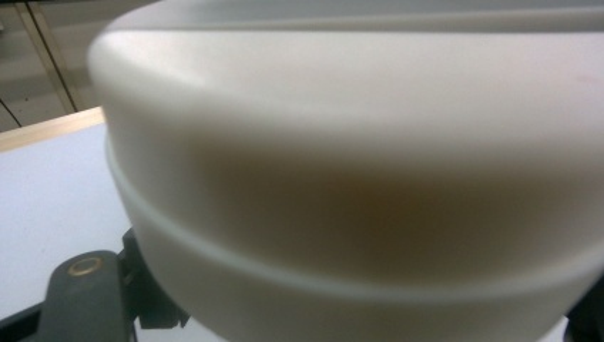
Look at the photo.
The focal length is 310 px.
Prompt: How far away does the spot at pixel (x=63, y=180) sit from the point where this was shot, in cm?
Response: Around 26.2 cm

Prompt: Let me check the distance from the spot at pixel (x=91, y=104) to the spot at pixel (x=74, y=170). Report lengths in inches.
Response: Around 50.8 in

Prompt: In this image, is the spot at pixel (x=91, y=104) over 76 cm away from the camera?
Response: Yes

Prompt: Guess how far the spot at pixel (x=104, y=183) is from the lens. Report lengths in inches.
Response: Around 10.3 in

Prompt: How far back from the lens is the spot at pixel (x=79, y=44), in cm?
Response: Around 120.6 cm

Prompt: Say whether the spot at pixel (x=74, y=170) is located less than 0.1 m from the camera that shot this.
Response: No

